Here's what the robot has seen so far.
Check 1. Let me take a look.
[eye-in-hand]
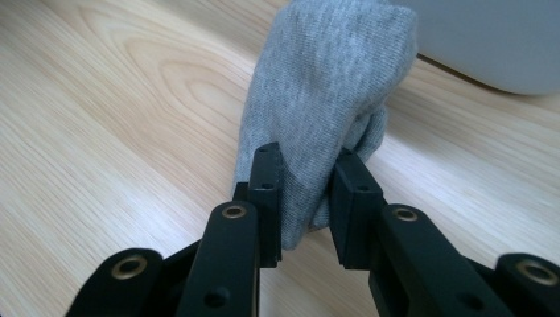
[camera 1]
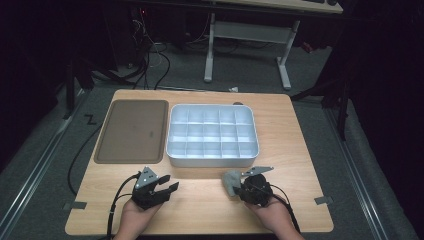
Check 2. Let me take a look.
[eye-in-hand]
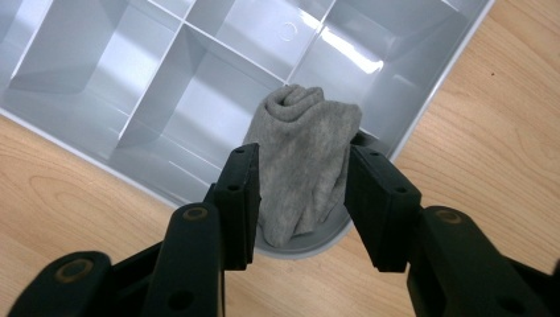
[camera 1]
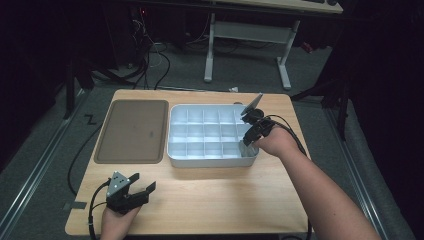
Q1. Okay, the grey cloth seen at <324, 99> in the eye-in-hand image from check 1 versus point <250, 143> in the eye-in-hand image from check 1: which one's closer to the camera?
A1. the grey cloth seen at <324, 99> in the eye-in-hand image from check 1

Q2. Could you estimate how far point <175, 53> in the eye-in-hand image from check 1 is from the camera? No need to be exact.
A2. 0.16 m

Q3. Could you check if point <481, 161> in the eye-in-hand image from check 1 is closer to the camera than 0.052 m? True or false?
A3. false

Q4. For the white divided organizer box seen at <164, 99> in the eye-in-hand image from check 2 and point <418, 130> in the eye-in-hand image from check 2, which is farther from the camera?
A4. point <418, 130> in the eye-in-hand image from check 2

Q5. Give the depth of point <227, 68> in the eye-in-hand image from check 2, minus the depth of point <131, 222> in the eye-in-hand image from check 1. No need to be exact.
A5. 0.07 m

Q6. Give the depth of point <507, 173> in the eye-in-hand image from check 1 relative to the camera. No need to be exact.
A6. 0.12 m

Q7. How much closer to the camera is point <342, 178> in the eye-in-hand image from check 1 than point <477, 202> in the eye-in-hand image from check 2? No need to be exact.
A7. 0.14 m

